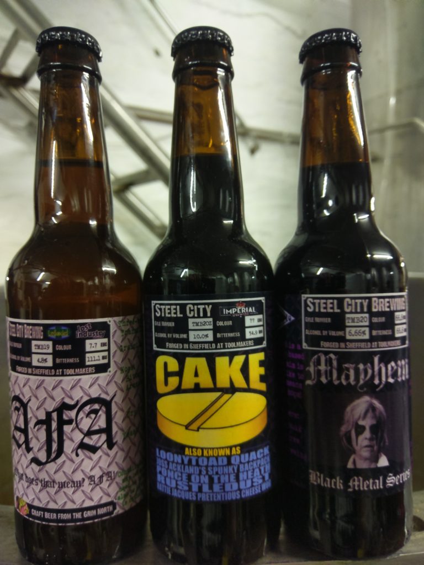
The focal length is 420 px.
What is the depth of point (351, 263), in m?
0.172
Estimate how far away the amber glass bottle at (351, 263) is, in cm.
20.2
